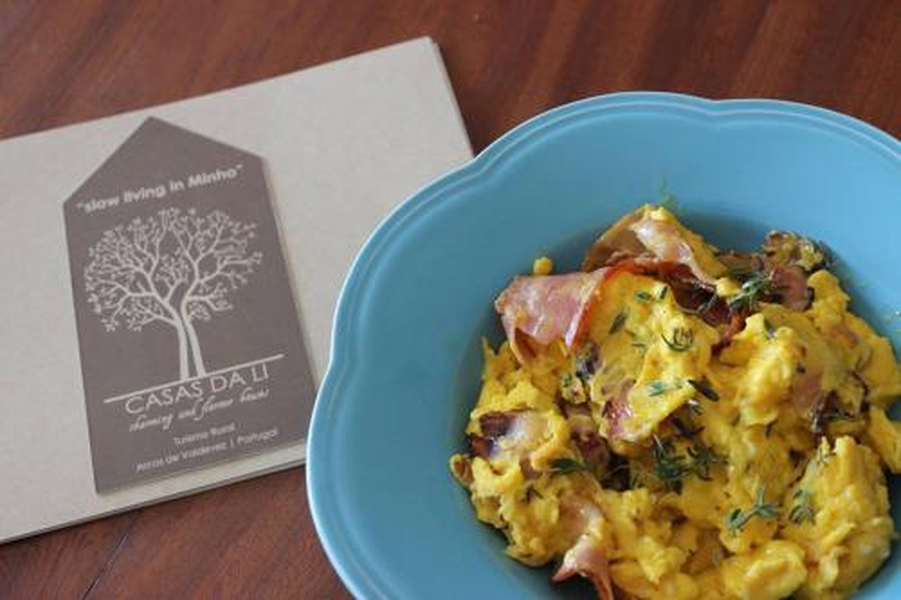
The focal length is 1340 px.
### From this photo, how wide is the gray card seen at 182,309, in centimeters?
9.2

